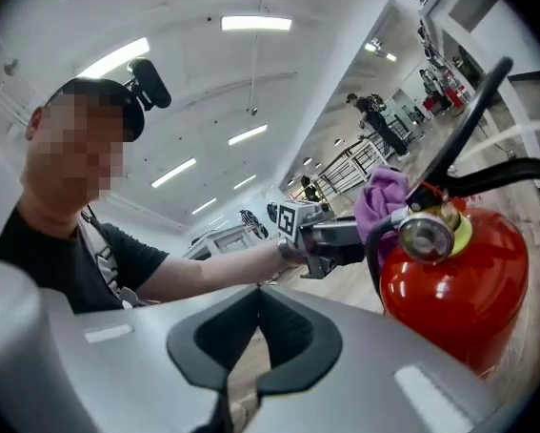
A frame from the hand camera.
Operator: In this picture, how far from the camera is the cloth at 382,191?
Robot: roughly 0.15 m
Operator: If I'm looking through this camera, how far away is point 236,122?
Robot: roughly 3.75 m
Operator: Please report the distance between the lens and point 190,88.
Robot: roughly 1.92 m
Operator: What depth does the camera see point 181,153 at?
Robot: roughly 3.40 m
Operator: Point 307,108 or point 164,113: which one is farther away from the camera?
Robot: point 307,108
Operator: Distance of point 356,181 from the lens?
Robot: roughly 3.66 m
